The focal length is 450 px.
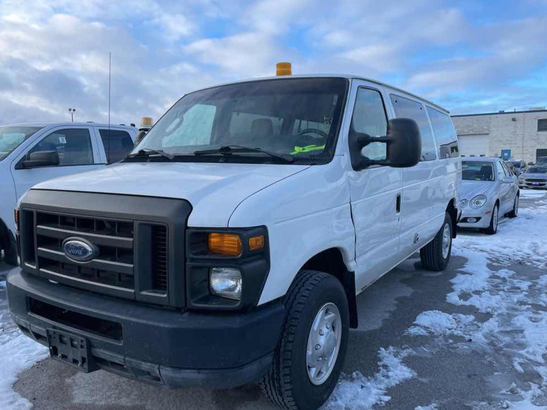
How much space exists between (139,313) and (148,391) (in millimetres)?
1100

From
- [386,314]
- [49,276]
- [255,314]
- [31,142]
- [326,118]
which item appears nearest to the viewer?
[255,314]

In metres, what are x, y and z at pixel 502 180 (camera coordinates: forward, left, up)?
(9.83, -5.02, 0.54)

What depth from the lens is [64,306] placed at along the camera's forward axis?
244 centimetres

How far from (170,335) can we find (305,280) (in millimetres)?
855

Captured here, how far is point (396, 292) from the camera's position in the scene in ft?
17.2

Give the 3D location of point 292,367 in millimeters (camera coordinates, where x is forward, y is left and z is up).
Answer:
(2452, -102, -886)

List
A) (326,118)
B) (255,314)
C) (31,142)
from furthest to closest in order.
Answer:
(31,142) > (326,118) > (255,314)

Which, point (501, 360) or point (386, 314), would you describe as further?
point (386, 314)

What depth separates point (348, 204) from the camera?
3.05 m

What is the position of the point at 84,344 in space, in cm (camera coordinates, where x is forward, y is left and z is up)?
(235, 98, -72)

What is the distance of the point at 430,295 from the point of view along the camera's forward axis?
508 centimetres

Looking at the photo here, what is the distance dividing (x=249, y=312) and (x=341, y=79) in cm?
201

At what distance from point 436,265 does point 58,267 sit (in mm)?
4788

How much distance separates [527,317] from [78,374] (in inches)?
159

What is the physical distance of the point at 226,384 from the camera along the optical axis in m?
2.20

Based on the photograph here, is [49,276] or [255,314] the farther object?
[49,276]

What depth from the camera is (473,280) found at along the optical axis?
5.62m

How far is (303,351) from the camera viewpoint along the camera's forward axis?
251 cm

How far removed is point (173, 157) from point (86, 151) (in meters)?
3.78

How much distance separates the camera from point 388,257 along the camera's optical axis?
12.8 ft

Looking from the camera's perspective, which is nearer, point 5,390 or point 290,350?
point 290,350

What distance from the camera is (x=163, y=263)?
224 centimetres
